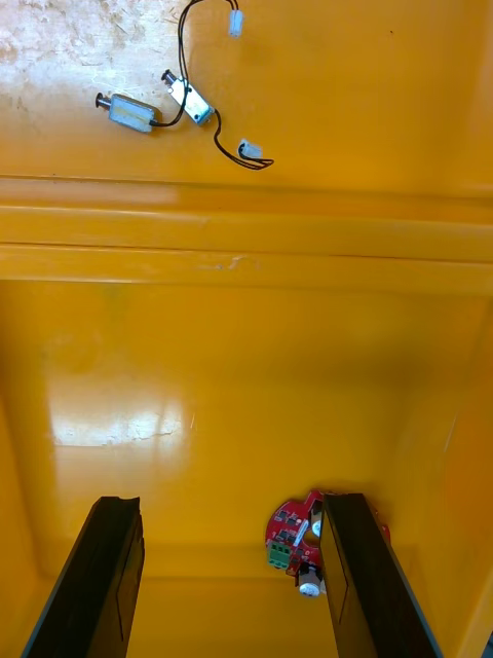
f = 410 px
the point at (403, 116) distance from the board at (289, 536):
0.285 meters
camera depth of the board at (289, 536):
0.299 meters
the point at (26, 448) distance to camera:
0.277 meters
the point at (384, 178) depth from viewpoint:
0.211 meters
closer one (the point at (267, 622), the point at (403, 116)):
the point at (403, 116)
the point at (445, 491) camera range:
0.283 meters
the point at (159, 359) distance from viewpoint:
0.250 meters
